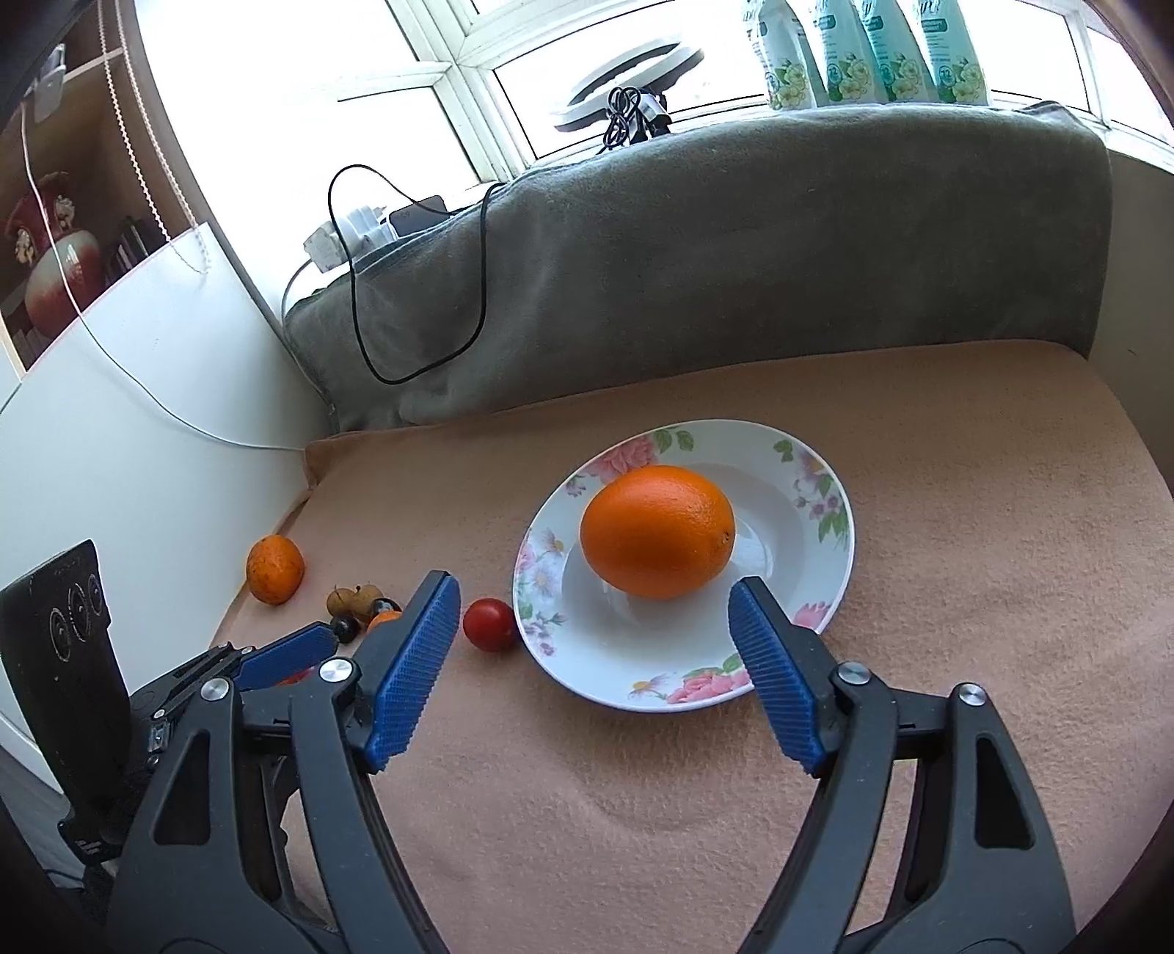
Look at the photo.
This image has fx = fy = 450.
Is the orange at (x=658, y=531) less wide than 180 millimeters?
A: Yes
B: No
A
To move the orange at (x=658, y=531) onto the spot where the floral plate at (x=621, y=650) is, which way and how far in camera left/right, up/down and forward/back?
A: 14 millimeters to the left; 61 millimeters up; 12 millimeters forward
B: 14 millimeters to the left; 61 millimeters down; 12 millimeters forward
B
